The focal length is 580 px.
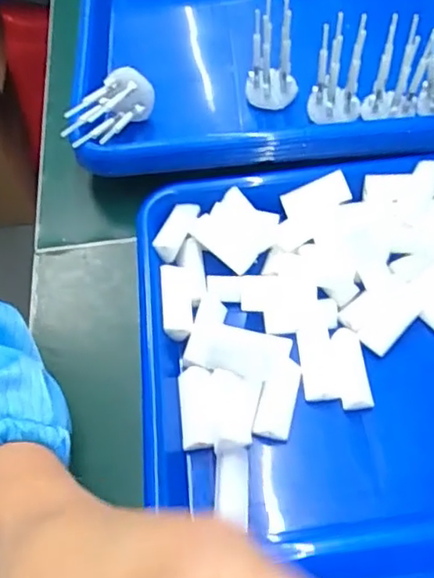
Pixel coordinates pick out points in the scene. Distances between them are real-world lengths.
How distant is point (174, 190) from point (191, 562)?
279 millimetres

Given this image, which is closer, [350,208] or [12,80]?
[350,208]

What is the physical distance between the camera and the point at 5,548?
0.18 metres

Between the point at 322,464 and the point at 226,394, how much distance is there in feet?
0.22

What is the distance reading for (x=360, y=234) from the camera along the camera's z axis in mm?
379

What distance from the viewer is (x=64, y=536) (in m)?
0.18

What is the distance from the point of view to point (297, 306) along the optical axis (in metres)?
0.36

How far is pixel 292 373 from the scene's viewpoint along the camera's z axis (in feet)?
1.13

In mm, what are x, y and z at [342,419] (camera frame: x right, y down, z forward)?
(73, 75, 333)

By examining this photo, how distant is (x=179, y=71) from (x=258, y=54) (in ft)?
0.25

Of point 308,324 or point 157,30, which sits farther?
point 157,30

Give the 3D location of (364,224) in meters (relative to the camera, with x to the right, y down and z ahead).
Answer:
(0.099, -0.043, 0.382)

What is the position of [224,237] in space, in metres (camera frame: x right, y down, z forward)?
(0.007, -0.035, 0.388)

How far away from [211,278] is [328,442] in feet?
0.41

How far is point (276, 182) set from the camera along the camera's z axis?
15.94 inches

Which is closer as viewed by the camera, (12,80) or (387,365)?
(387,365)

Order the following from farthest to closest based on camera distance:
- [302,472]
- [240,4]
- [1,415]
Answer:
[240,4] → [302,472] → [1,415]

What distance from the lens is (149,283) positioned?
14.81 inches

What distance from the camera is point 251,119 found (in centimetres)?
46.0

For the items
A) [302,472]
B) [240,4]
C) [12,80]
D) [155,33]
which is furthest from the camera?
[12,80]

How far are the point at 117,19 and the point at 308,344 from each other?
343 mm

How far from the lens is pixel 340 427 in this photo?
332 millimetres

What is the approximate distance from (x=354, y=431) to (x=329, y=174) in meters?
0.17
